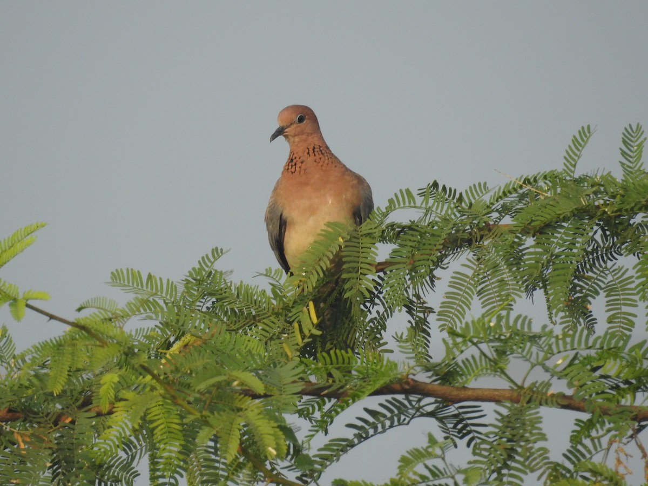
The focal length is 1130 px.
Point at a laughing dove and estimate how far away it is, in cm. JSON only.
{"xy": [310, 189], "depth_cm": 99.9}
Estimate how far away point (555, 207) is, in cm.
64.8
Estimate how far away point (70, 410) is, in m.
0.624
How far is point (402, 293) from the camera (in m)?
0.662
